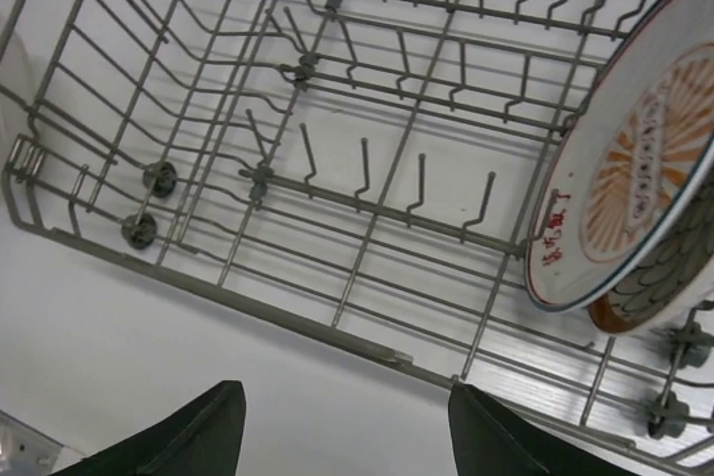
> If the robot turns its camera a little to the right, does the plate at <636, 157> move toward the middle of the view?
yes
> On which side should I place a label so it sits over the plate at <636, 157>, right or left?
right
